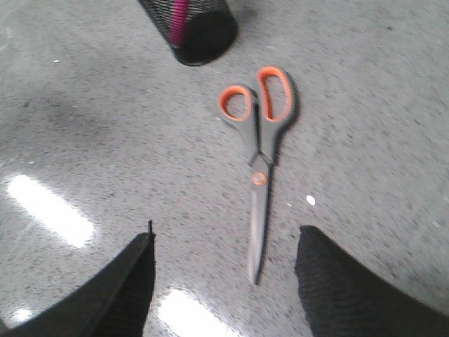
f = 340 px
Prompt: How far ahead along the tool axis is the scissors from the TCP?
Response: 19.8cm

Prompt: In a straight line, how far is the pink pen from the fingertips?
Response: 29.5cm

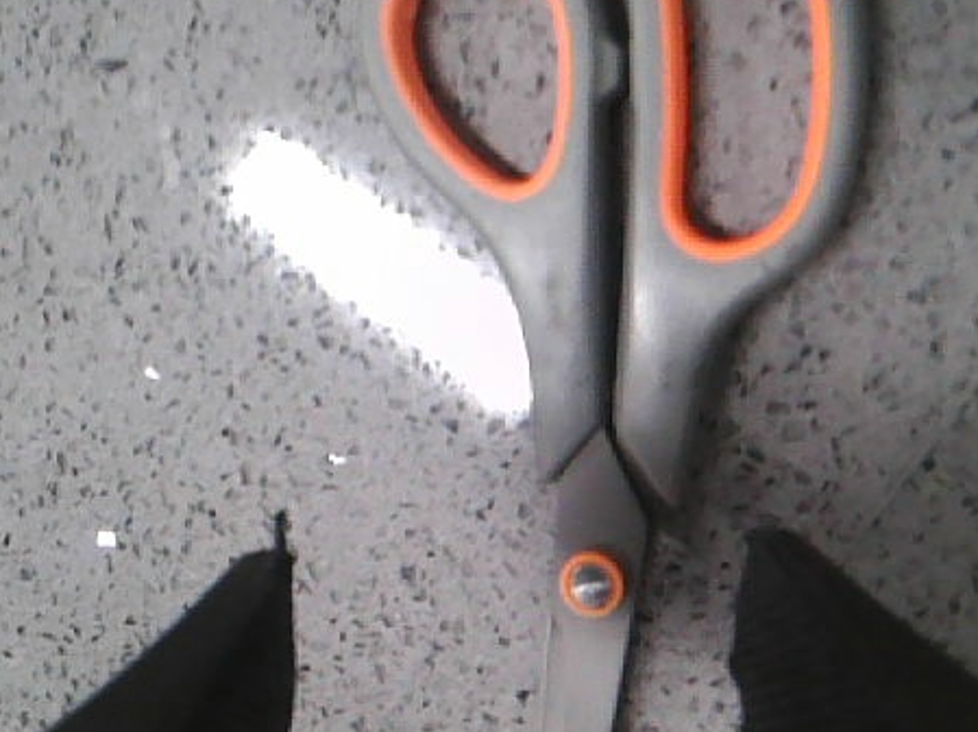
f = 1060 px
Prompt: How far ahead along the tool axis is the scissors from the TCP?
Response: 5.8cm

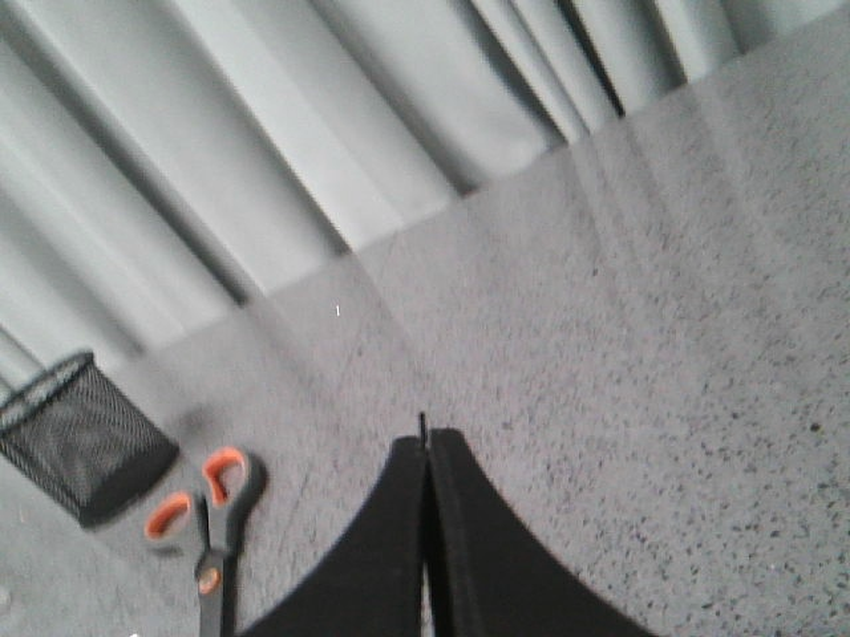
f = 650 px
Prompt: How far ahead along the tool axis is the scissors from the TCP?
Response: 20.2cm

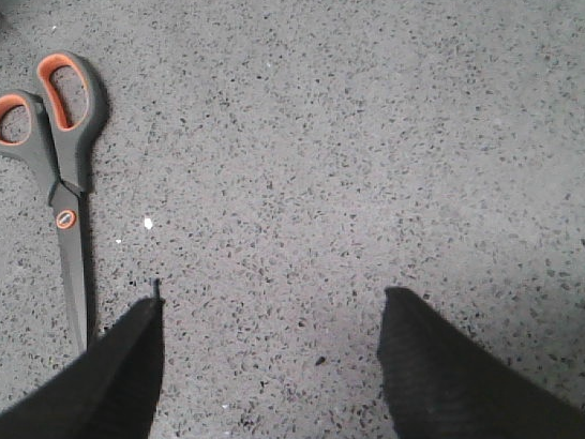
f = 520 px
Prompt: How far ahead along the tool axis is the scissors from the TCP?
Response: 19.6cm

